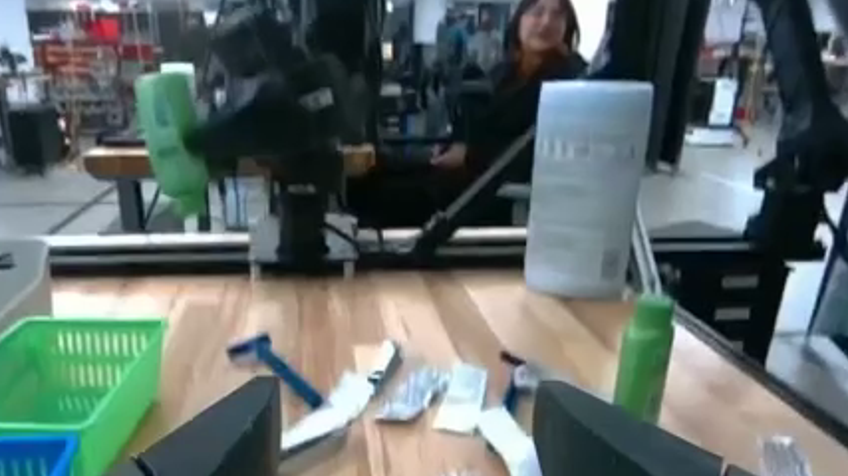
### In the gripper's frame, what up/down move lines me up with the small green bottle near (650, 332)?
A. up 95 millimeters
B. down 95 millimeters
B

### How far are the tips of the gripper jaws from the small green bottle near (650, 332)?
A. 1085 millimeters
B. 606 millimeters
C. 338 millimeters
C

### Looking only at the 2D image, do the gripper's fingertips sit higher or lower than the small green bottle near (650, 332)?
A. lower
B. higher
A

